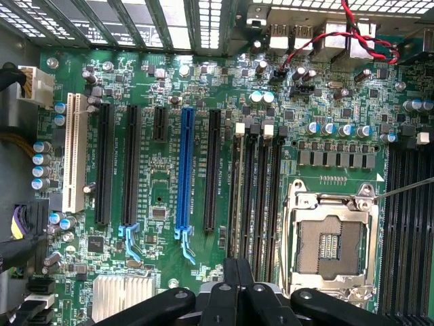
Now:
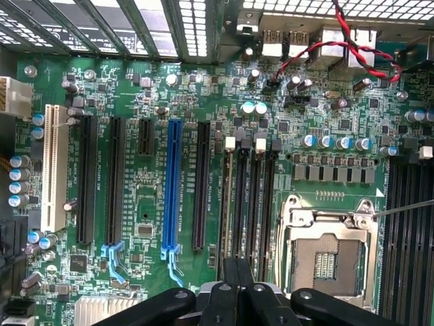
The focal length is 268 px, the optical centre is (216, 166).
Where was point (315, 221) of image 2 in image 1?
[319, 203]
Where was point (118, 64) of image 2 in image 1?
[134, 56]
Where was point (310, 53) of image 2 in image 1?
[315, 45]
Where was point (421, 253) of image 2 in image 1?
[419, 234]
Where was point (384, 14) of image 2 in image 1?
[383, 8]
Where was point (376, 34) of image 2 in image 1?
[376, 28]
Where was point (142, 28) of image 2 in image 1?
[160, 21]
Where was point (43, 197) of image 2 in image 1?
[65, 180]
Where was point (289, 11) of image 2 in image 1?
[295, 5]
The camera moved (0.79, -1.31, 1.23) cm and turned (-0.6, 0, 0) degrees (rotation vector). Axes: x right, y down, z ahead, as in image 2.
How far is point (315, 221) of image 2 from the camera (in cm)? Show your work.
Same point in image 1: (319, 203)
Lens distortion: small
Corrected for the turn = (319, 203) rotated by (0.6, 0, 0) degrees = (319, 200)
Parallax in y = 200 − 221 = -21 px
Pixels from centre = 200 − 166 = 34 px
Depth = (focal length × move down − pixels from centre × move ahead) / parallax = (268 × (-1.31) − 34 × 1.23) / (-21) = (-351.08 − 41.82) / (-21) = -392.9 / (-21) = 18.7 cm
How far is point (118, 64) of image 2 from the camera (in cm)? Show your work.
Same point in image 1: (134, 56)
Lens distortion: small
Corrected for the turn = (134, 56) rotated by (0.6, 0, 0) degrees = (134, 53)
Parallax in x = 134 − 118 = 16 px
Pixels from centre = 134 − 216 = -82 px
Depth = (focal length × move right − pixels from centre × move ahead) / parallax = (268 × 0.79 − (-82) × 1.23) / 16 = (211.72 − (-100.86)) / 16 = 312.58 / 16 = 19.5 cm
